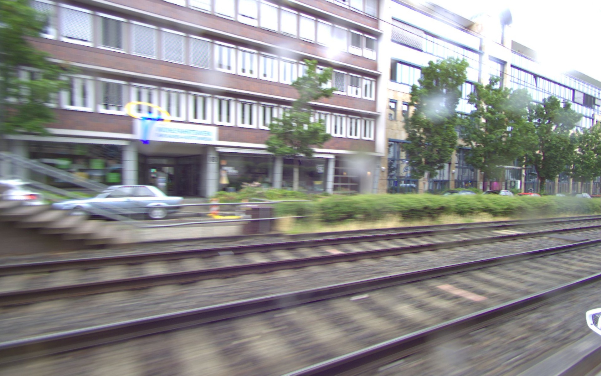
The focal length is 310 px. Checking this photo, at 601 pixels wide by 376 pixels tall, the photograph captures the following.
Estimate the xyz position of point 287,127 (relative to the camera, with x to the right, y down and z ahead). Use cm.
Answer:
(-106, -427, 2195)

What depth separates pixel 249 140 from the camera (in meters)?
19.7

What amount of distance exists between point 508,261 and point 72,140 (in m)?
18.9

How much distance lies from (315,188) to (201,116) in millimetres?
9525

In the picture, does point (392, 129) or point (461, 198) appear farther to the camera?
point (392, 129)

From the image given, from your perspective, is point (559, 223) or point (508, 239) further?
point (559, 223)

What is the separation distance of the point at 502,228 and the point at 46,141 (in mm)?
23890

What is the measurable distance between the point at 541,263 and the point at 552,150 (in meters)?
34.3

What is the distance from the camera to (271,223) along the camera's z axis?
28.7 feet

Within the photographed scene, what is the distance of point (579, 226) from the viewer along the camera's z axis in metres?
12.8

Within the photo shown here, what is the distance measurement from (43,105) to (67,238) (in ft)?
31.4

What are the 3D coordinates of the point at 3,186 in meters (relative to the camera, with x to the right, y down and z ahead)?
(-6.70, -0.07, 6.90)

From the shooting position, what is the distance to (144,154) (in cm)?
2257

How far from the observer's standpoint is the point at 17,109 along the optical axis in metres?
14.6

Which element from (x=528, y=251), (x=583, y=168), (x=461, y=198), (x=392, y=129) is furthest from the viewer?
(x=583, y=168)

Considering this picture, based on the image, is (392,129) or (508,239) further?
(392,129)

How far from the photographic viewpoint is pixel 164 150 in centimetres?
2076

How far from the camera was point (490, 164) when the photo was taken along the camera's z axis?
2796cm

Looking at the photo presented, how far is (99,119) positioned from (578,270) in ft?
64.7

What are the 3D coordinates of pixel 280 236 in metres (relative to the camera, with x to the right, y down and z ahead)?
(-0.60, 1.20, 8.30)

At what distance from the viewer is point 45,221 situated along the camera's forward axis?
19.4 ft

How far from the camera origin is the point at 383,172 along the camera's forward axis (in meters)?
26.9

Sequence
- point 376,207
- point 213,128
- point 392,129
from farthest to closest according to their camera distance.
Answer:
point 392,129 → point 213,128 → point 376,207
